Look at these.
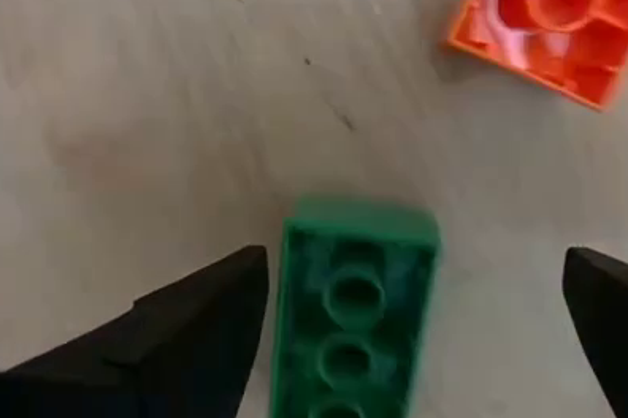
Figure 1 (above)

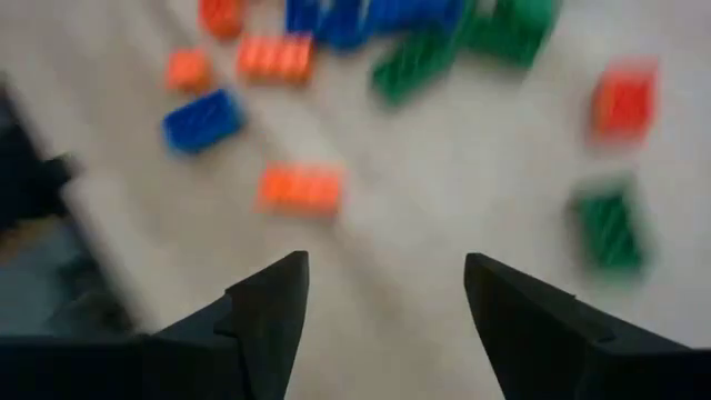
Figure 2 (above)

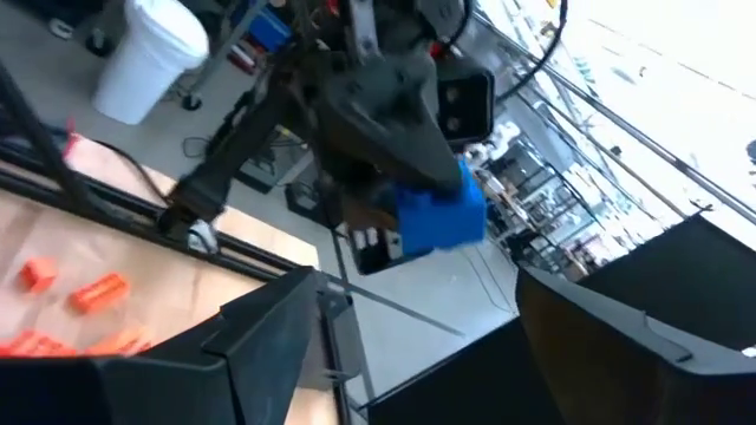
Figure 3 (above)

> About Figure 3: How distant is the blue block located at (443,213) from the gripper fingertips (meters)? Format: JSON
{"estimate_m": 0.043}
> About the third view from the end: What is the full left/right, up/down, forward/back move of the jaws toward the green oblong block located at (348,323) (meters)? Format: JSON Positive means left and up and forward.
{"left_m": 0.015, "up_m": -0.005, "forward_m": -0.014}
